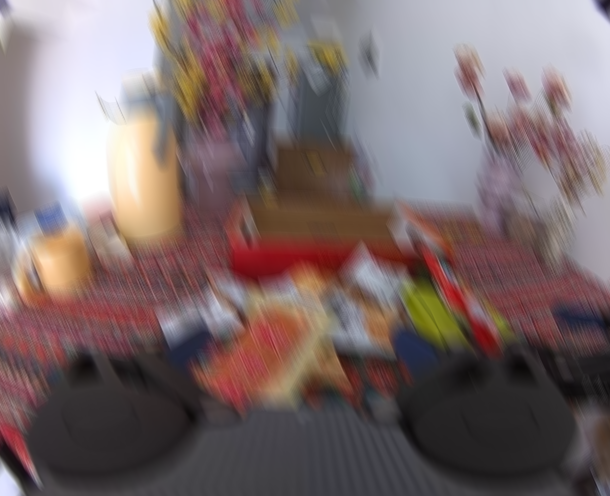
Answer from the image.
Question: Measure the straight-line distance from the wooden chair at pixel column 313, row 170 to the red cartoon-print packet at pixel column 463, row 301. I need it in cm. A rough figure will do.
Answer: 117 centimeters.

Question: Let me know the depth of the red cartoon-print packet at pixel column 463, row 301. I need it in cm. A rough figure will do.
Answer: 28 centimeters.

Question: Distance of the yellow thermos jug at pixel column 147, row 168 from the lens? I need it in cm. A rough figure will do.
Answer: 42 centimeters.

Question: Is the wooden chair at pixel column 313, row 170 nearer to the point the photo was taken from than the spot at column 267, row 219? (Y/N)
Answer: N.

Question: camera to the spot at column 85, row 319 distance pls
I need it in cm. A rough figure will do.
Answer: 27 centimeters.

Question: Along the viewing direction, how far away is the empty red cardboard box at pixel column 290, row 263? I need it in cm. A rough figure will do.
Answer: 36 centimeters.

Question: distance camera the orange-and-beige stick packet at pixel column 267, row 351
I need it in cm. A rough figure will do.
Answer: 24 centimeters.

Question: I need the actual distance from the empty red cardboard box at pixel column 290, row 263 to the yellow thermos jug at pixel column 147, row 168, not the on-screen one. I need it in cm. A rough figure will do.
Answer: 30 centimeters.

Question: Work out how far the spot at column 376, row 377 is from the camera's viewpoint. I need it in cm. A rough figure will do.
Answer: 25 centimeters.

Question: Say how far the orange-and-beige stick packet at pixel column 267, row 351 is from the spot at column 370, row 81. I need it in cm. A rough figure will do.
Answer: 253 centimeters.

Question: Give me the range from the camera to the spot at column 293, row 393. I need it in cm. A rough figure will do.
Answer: 21 centimeters.

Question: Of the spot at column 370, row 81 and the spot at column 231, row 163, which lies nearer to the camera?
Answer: The spot at column 231, row 163.

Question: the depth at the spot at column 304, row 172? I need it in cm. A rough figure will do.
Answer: 134 centimeters.

